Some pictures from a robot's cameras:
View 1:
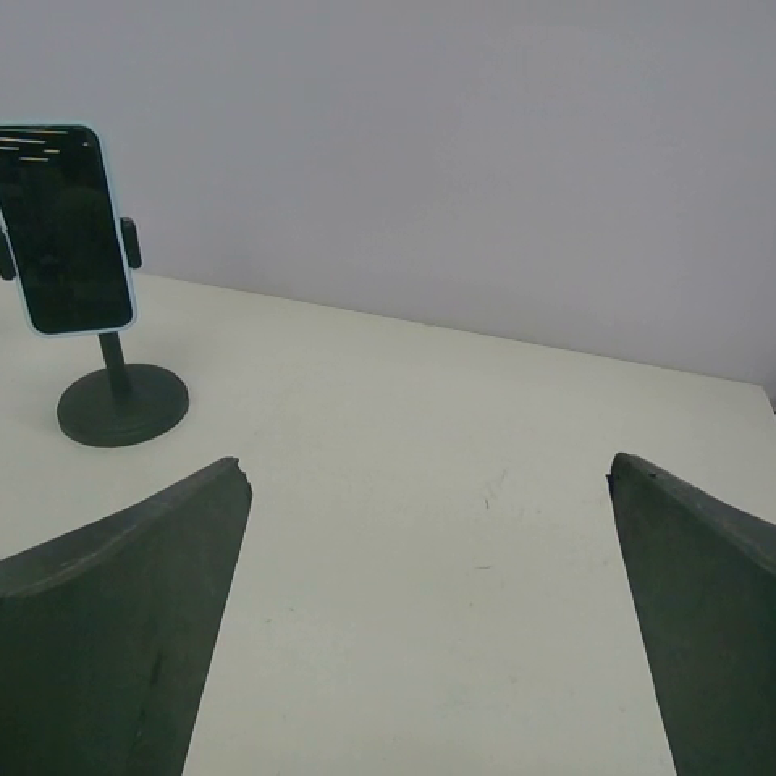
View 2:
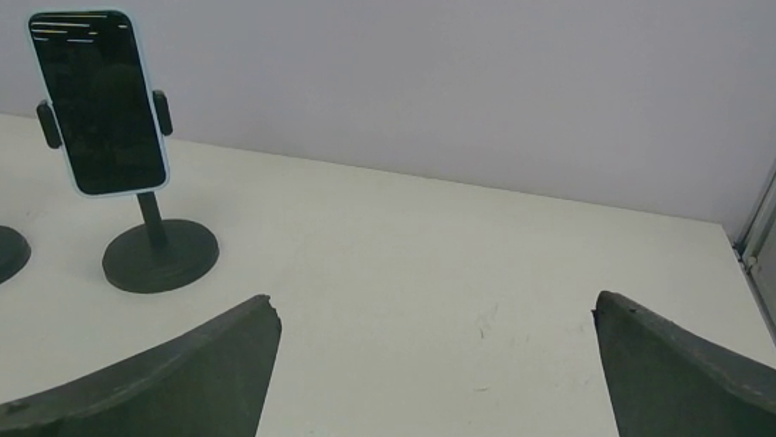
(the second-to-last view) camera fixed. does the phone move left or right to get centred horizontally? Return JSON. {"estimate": "right"}
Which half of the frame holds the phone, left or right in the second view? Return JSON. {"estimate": "left"}
